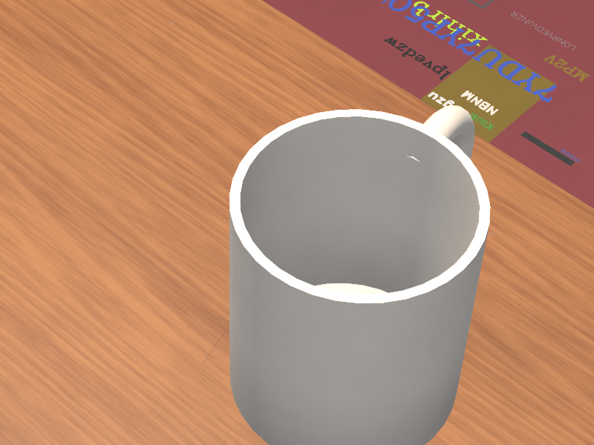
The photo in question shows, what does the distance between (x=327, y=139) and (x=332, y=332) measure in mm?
69

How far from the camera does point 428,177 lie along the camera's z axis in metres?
0.460

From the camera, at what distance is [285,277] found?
410mm

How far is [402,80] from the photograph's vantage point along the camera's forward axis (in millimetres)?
1516

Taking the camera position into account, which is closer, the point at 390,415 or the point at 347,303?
the point at 347,303

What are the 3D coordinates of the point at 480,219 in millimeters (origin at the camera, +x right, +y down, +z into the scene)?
(51, -1, 426)

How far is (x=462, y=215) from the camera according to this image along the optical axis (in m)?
0.451

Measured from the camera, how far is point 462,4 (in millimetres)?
1595

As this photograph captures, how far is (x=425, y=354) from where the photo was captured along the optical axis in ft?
1.418

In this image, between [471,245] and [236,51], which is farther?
[236,51]

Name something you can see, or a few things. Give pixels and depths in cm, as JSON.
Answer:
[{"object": "mug", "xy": [355, 238], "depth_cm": 49.3}]

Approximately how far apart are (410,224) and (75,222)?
0.124 m

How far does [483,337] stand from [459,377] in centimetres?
1.9

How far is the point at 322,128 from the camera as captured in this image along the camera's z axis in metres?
0.454

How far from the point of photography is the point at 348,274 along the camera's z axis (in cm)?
50.8

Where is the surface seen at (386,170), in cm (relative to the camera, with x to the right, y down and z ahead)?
(2.7, -1.6, 46.7)

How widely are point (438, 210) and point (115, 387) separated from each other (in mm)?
117

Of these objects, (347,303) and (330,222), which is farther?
(330,222)
